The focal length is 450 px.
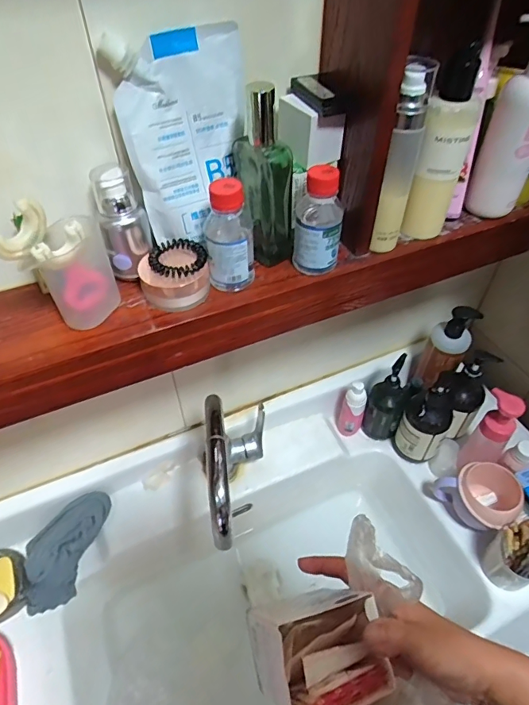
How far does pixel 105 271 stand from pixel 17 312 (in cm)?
9.6

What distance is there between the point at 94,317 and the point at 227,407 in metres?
0.364

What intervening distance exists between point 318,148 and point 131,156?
0.186 metres

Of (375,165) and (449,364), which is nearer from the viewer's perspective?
(375,165)

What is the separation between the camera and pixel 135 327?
413mm

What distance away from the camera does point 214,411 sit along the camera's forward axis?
1.762 ft

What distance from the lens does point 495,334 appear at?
0.990 metres

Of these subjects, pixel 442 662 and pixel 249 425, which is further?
pixel 249 425

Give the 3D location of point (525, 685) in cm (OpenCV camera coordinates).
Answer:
(19.3, 24.6, 33.6)

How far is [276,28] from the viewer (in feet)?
1.297

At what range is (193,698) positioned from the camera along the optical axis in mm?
620

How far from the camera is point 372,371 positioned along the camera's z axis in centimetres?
85.4

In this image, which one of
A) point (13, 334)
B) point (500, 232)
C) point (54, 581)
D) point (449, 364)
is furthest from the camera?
point (449, 364)

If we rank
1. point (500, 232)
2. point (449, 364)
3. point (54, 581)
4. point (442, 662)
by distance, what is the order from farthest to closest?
point (449, 364) → point (54, 581) → point (500, 232) → point (442, 662)

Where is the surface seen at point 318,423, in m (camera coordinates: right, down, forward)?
(0.096, 0.128, 0.818)

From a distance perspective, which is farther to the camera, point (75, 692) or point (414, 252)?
point (75, 692)

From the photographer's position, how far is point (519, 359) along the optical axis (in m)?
1.002

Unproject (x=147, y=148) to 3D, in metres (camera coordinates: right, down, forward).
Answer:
(-0.101, -0.175, 0.391)

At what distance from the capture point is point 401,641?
0.310 m

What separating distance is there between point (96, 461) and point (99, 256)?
16.20 inches

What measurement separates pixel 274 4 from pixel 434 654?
52.4cm

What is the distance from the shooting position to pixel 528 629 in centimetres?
66.9

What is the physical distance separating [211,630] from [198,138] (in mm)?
683
